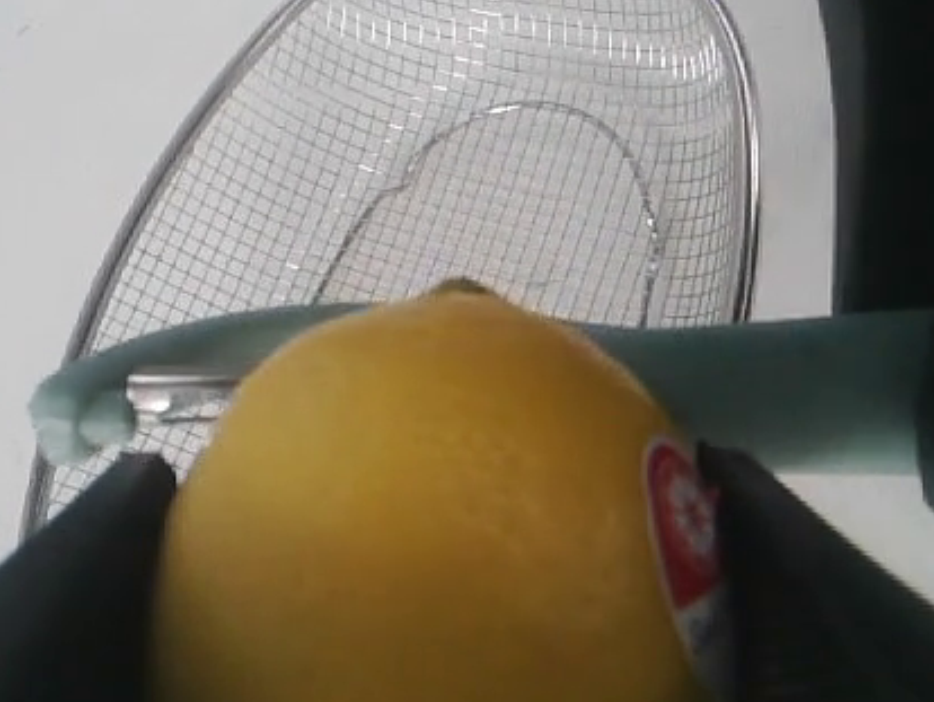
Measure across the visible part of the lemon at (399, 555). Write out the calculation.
Physical size: about 4.1 cm
Endpoints: (165, 555), (655, 555)
Apparent size = 655 - 165 = 490 px
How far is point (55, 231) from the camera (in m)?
0.50
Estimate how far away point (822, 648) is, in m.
0.08
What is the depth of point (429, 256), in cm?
40.7
